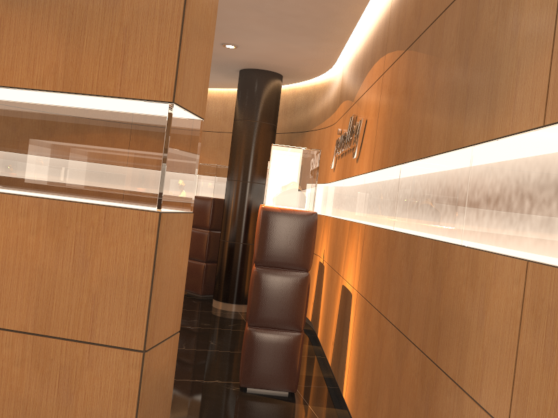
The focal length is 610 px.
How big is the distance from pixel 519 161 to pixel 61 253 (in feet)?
5.44

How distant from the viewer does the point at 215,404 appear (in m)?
4.49

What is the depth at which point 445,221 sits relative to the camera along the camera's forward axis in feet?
8.72

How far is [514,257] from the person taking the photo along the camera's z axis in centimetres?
191

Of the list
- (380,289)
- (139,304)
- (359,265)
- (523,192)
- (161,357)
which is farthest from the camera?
(359,265)

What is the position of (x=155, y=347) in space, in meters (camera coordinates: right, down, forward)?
(-0.47, 0.53, 2.33)

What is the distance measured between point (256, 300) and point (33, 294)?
2.69m

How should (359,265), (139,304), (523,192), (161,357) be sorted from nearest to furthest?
1. (523,192)
2. (139,304)
3. (161,357)
4. (359,265)

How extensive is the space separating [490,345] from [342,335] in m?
3.14

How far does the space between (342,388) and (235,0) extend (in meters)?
3.48

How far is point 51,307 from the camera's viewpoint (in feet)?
7.49

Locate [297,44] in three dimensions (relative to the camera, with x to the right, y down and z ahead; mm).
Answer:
(202, -1830, 6733)

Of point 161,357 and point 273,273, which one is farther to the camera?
point 273,273

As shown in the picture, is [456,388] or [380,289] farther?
[380,289]

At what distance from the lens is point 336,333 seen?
5398 millimetres

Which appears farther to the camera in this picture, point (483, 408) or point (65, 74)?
point (65, 74)

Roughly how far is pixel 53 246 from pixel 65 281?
14 centimetres

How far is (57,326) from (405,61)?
2.64m

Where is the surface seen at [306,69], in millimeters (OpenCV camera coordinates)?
(361, -1822, 7886)

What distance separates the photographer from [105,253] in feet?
7.39

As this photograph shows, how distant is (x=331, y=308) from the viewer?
5891 millimetres

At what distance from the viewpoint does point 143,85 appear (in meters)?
2.23

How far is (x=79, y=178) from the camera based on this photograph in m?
2.27
